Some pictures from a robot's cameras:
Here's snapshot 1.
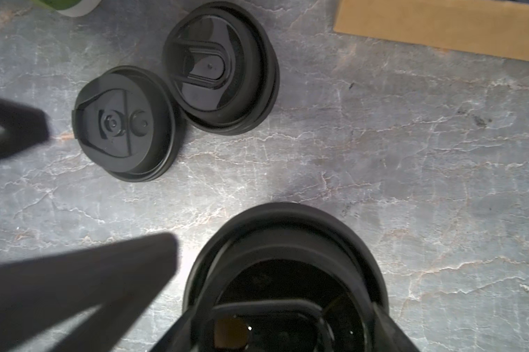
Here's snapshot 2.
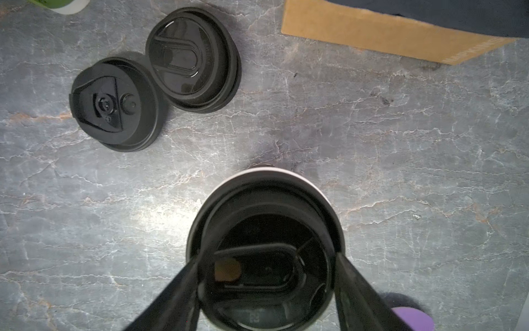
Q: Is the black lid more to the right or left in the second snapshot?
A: left
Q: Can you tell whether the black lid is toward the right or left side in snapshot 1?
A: left
